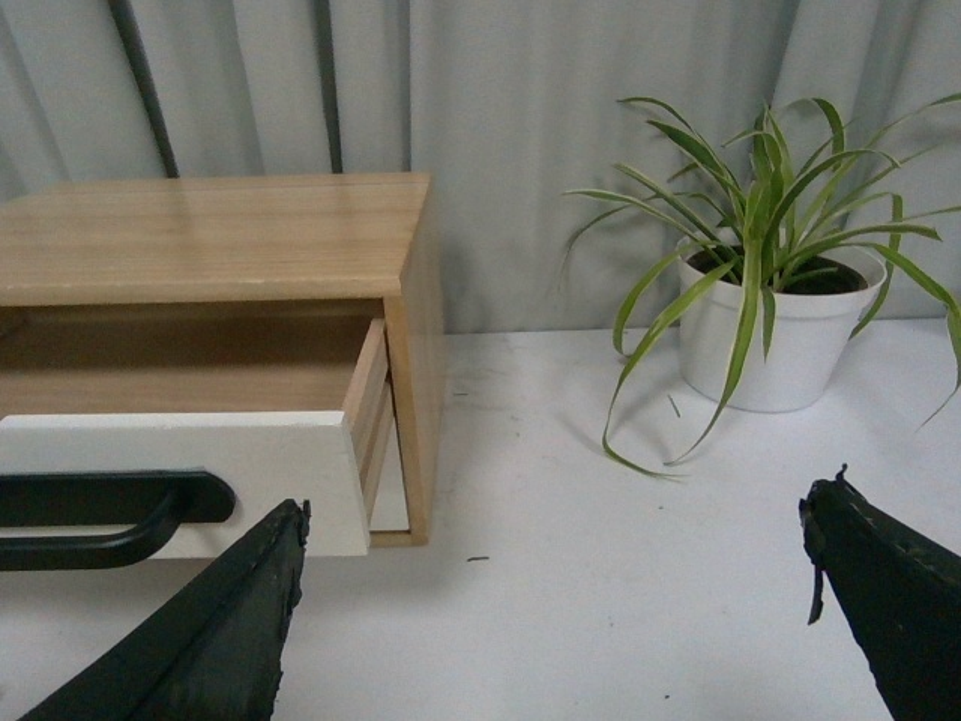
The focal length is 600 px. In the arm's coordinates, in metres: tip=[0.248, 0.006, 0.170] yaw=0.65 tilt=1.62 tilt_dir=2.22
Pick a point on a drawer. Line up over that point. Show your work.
Drawer: at (197, 458)
Going straight down, the gripper lands: below the picture
Error right in the picture ≈ -0.123 m
Error up in the picture ≈ 0.116 m
Picture right, in the arm's axes = (cos(yaw), sin(yaw)) = (cos(0.65), sin(0.65)) = (0.796, 0.605)
Picture up, in the arm's axes = (-sin(yaw), cos(yaw)) = (-0.605, 0.796)
Move = error right × picture right + error up × picture up = -0.123 × (0.796, 0.605) + 0.116 × (-0.605, 0.796) = (-0.168, 0.018) m
Target = tip + move = (0.248, 0.006) + (-0.168, 0.018) = (0.080, 0.024) m
Distance to move = √((-0.168)² + 0.018²) = 0.169 m
Lined up before the move (within 0.02 m)? 0.169 ≥ 0.02, so no
